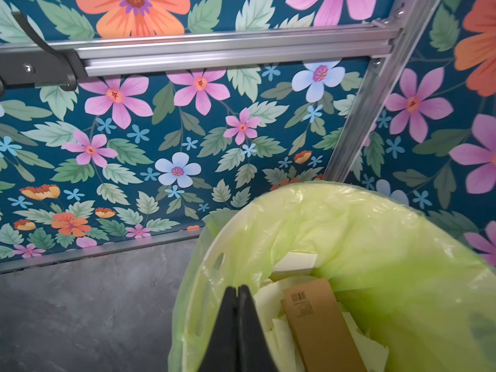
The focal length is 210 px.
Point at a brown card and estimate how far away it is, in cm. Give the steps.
Location: (319, 327)
Endpoints: (296, 343), (345, 322)
Apparent span = √((345 − 296)² + (343 − 322)²) = 53 px
Real span ≈ 7.1 cm
Depth = focal length × real span / apparent span = 210 × 7.1 / 53 = 28.1 cm
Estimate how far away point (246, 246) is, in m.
0.225
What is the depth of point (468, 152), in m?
0.264
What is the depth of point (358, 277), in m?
0.292
